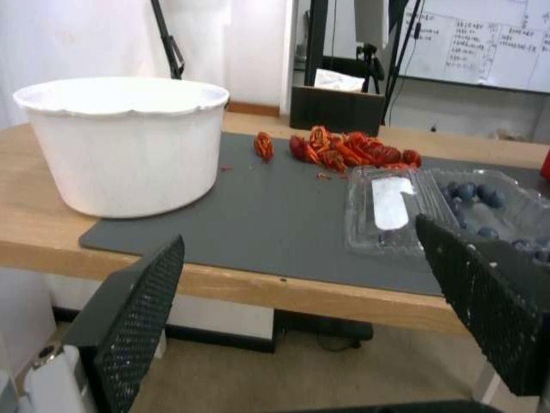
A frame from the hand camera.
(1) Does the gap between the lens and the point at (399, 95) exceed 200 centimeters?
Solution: Yes
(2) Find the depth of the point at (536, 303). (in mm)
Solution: 67
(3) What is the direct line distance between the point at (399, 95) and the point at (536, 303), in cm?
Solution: 305.4
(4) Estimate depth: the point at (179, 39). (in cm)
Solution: 81.1
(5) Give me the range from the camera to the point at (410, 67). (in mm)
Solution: 2430
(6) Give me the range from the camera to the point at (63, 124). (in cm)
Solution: 24.4
